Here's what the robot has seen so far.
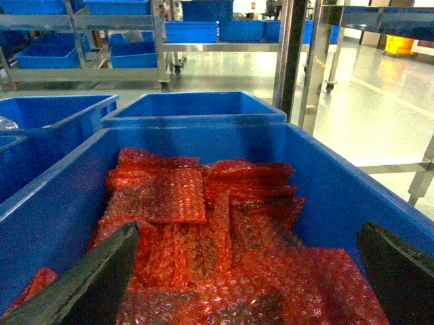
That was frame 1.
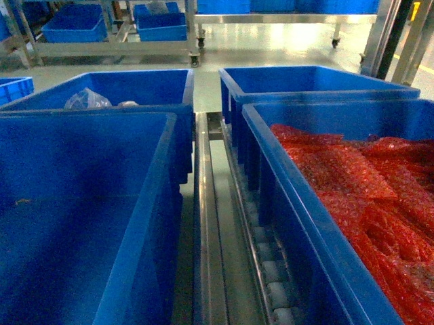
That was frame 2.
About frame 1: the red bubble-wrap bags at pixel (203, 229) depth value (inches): 14
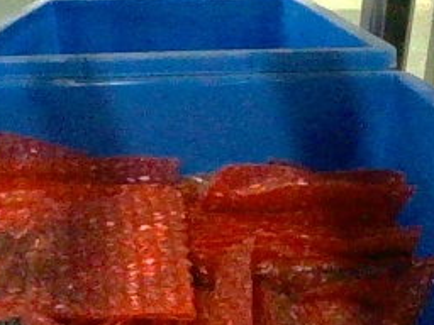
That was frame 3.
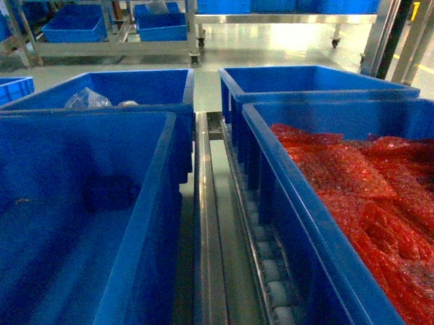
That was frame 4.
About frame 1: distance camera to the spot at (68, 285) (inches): 3
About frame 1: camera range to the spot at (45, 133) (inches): 19
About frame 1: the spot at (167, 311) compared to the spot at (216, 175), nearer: spot at (167, 311)
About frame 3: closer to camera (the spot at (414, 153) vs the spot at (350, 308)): spot at (350, 308)
